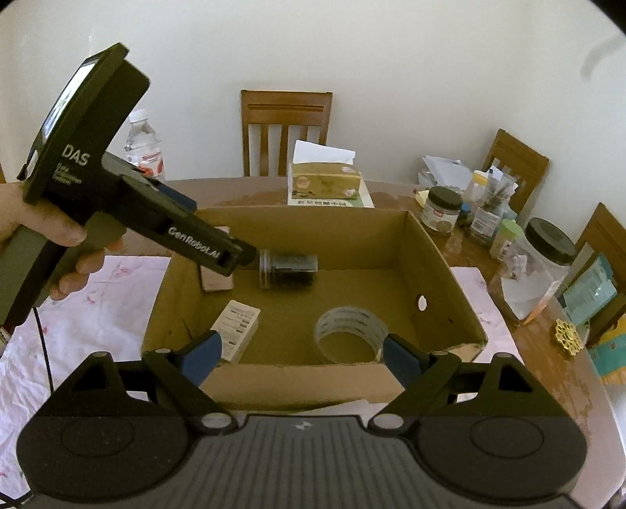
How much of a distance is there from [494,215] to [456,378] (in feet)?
1.678

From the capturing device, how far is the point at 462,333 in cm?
24.4

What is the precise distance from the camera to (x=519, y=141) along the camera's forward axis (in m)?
0.957

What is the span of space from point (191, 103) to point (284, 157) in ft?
1.580

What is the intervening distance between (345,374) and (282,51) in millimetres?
1190

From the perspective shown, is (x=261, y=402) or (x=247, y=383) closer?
(x=247, y=383)

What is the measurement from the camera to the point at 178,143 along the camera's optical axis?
1153 mm

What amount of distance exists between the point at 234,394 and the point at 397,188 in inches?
23.58

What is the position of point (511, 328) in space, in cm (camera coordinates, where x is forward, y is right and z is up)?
(34.7, 31.1, -8.9)

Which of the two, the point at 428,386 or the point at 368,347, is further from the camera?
the point at 368,347

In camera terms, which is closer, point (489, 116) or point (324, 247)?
point (324, 247)

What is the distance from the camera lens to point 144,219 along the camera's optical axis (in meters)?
0.134

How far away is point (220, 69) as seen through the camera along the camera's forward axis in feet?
3.127

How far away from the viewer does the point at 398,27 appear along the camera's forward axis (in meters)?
0.842

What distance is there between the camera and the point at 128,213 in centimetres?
12.8

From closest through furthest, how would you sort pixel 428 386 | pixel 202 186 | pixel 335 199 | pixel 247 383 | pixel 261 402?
pixel 428 386, pixel 247 383, pixel 261 402, pixel 335 199, pixel 202 186

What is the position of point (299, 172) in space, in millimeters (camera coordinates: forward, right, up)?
(507, -6, 173)

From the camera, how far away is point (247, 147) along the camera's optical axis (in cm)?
114.3

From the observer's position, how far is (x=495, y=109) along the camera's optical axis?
3.434 ft

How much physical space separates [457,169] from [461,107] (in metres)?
0.324

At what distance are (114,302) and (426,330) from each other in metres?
0.406

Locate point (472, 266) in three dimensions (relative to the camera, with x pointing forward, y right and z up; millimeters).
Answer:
(452, 298, 5)

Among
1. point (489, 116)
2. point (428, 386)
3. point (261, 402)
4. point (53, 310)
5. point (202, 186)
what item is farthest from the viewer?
point (489, 116)
